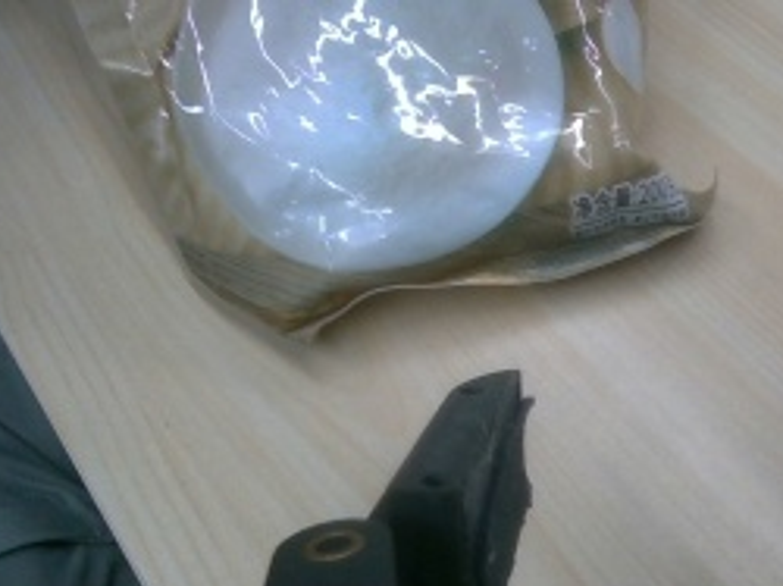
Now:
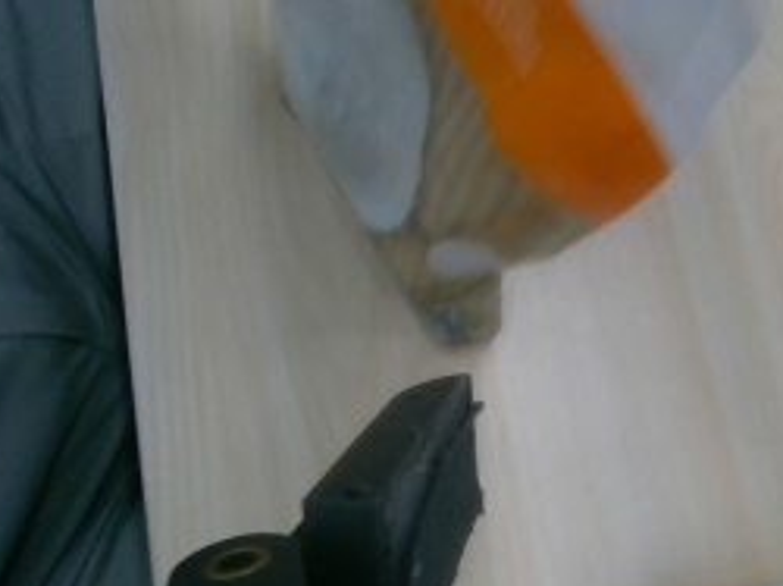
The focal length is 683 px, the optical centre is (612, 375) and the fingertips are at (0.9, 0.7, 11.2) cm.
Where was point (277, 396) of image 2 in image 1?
[286, 449]
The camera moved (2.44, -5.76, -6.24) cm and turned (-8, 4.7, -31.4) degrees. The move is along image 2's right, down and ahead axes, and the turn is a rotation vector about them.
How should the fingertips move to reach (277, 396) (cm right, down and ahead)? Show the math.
Same point in image 1: (286, 449)
Lens distortion: small
With the camera's turn undone = (286, 449) rotated by (8, -4.7, 31.4) degrees = (248, 153)
Shift in y = 153 - 396 = -243 px
Pixels from centre = 153 - 375 = -222 px
Depth = (focal length × move down - pixels from centre × move ahead) / shift = (683 × (-5.76) - (-222) × (-6.24)) / (-243) = (-3934.08 - 1385.28) / (-243) = -5319.36 / (-243) = 21.9 cm
Right of the camera = (x - centre x) × depth / focal length = (277 - 612) × 21.9 / 683 = -10.7 cm
Down from the camera = (y - centre y) × depth / focal length = (396 - 375) × 21.9 / 683 = 0.7 cm
Offset = (right, down, depth) - fingertips = (-10.7, 0.7, 21.9) - (0.9, 0.7, 11.2) = (-11.6, 0.0, 10.7) cm
Between the fingers? no
